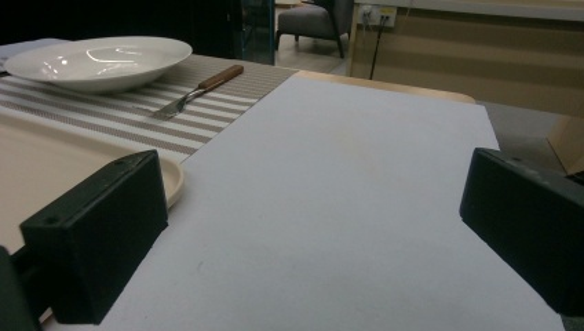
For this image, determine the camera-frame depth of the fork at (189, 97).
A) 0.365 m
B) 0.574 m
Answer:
A) 0.365 m
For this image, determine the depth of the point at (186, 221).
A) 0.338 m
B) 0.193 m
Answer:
B) 0.193 m
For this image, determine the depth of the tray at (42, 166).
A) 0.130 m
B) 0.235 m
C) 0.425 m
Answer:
B) 0.235 m
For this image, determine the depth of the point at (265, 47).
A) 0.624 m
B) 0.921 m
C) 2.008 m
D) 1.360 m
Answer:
C) 2.008 m
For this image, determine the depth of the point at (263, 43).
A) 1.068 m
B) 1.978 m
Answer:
B) 1.978 m
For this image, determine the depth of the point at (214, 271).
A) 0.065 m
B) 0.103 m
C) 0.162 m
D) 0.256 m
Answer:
C) 0.162 m
